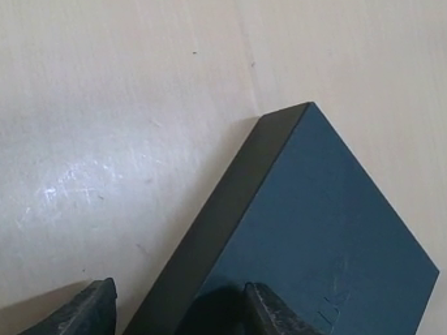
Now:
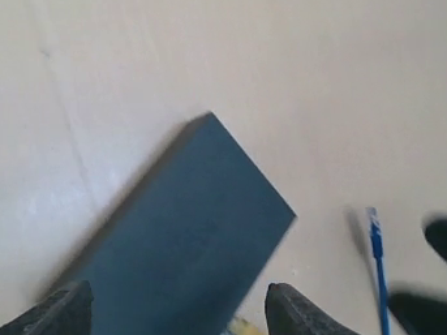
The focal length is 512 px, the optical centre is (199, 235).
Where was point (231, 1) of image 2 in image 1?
out of view
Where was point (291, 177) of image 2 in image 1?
out of view
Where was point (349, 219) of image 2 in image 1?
out of view
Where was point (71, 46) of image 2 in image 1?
out of view
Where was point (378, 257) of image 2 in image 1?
out of view
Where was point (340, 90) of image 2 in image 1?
out of view
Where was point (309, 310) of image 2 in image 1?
on the gripper
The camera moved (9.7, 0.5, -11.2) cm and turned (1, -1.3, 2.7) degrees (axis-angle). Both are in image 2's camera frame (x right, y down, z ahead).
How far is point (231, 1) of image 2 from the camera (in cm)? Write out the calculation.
Match in image 1: out of view, so can't triangulate
Estimated depth ≈ 37.1 cm
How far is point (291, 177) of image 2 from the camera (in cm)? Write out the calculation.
Match in image 1: out of view, so can't triangulate
Estimated depth ≈ 39.5 cm
